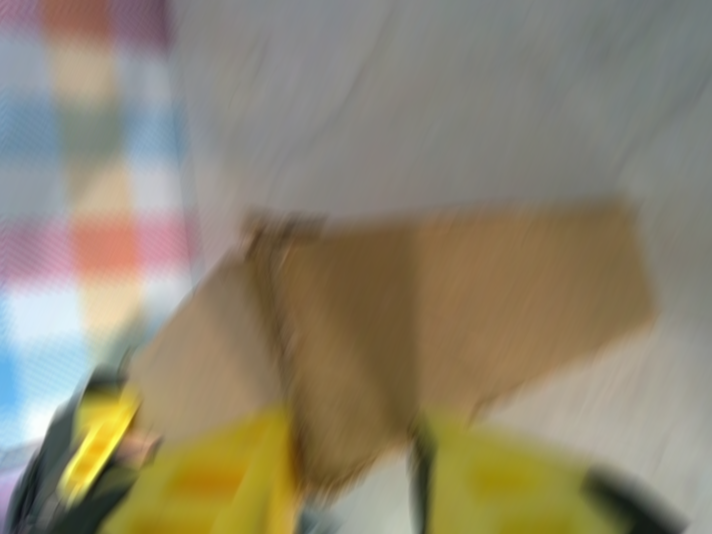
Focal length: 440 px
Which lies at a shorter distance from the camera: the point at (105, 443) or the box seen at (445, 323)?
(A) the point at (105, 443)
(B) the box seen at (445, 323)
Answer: B
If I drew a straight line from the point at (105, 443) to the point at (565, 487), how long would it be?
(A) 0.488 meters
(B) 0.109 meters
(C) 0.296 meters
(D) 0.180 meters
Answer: C
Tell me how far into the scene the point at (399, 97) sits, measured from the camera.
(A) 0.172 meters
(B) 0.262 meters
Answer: B
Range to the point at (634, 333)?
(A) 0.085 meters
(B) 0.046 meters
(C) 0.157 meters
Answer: C
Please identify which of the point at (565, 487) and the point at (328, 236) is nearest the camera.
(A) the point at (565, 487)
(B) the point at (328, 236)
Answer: A
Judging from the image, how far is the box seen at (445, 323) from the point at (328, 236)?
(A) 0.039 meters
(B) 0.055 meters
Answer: A
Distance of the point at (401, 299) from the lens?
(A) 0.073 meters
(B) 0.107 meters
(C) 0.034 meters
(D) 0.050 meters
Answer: B
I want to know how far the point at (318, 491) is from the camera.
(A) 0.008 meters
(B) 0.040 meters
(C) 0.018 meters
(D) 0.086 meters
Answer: D
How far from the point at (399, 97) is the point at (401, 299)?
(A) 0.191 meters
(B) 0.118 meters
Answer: A
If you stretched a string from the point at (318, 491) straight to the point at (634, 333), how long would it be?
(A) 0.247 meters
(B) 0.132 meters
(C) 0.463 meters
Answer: B
